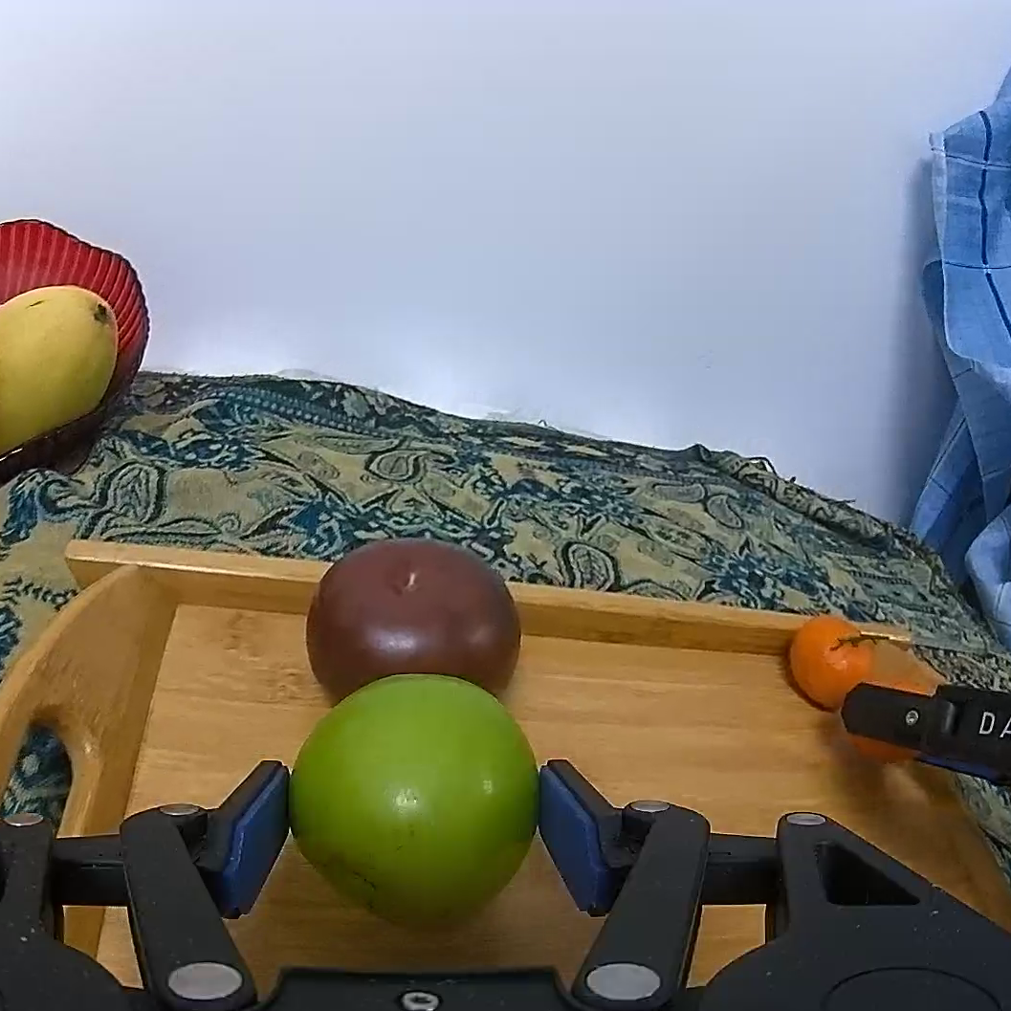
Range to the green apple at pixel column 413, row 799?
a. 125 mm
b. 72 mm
a.
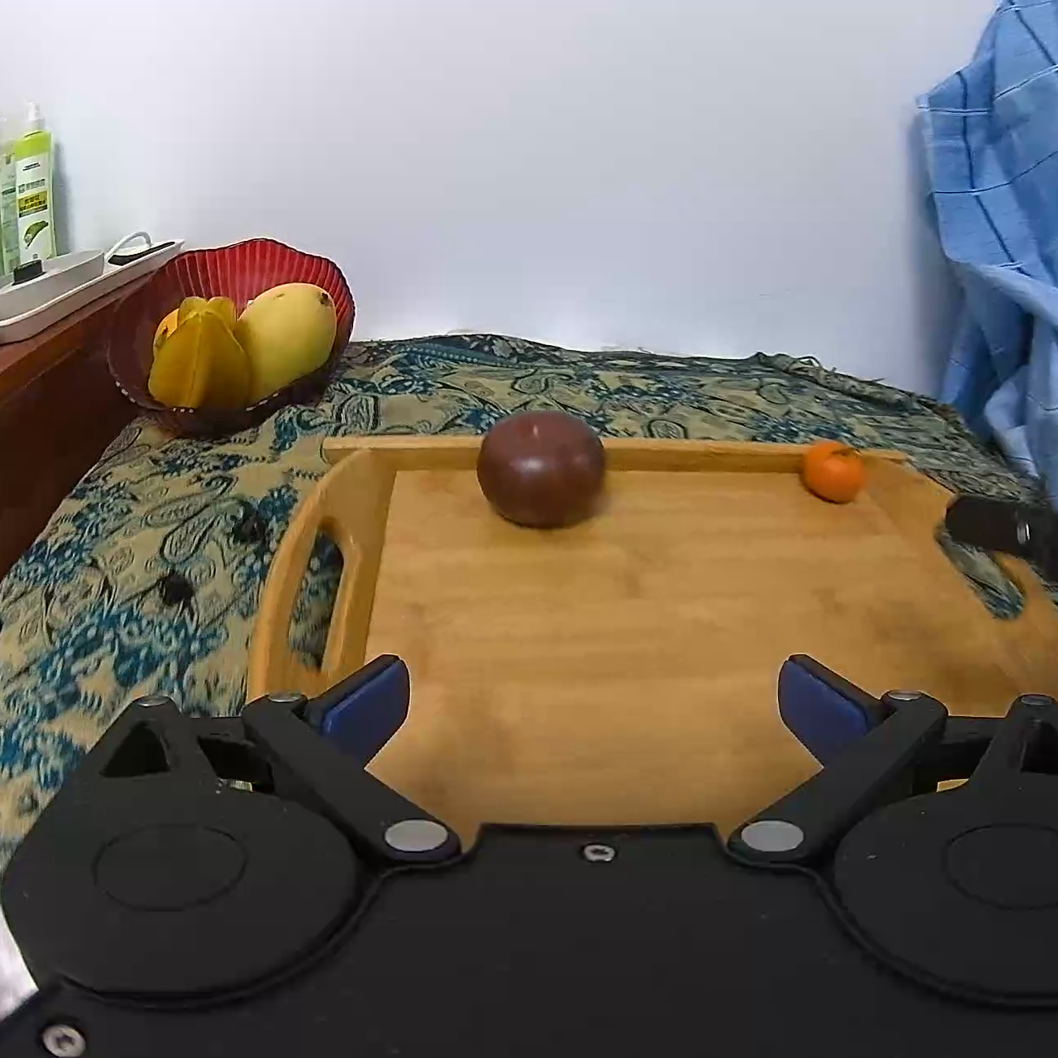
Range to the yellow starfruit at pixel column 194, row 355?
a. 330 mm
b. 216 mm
a.
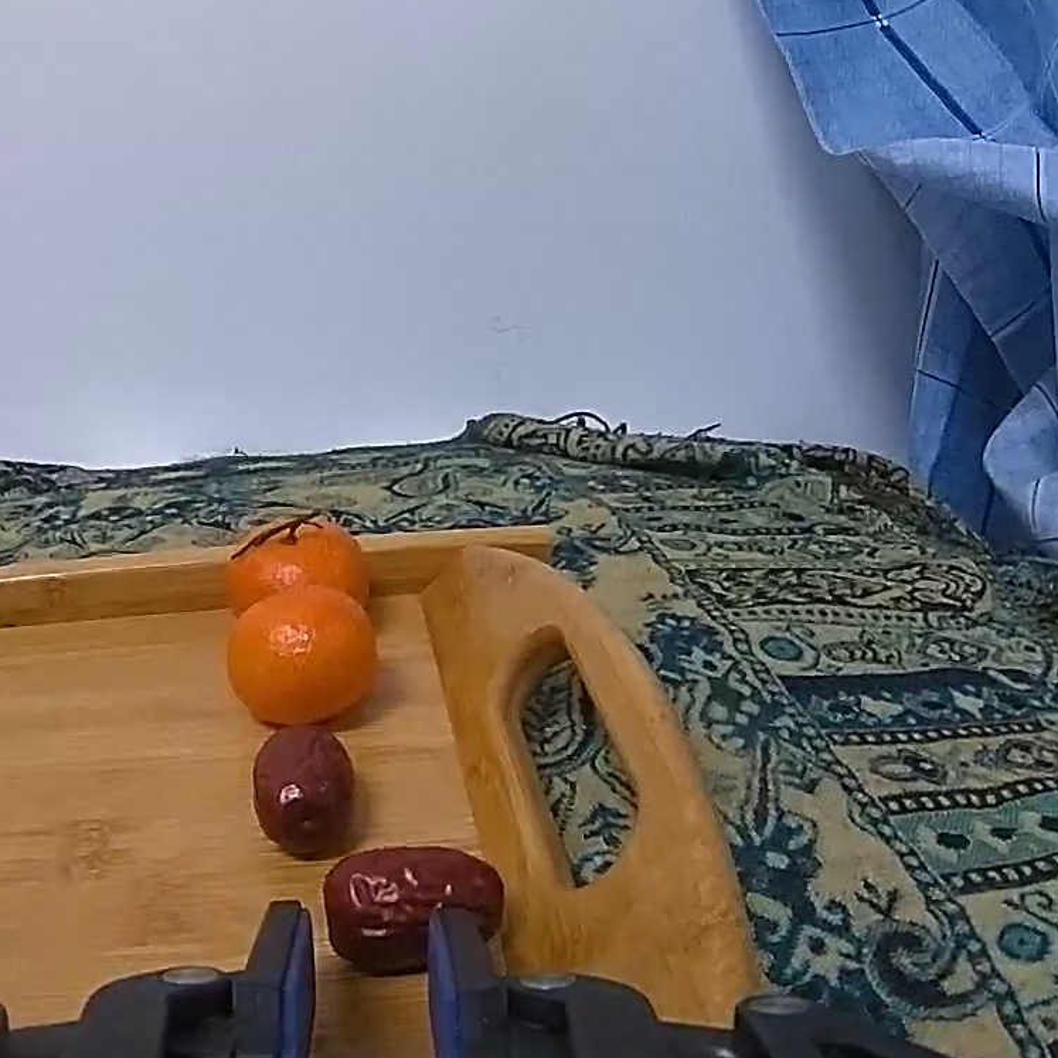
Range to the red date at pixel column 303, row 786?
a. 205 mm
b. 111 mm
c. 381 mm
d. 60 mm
a.
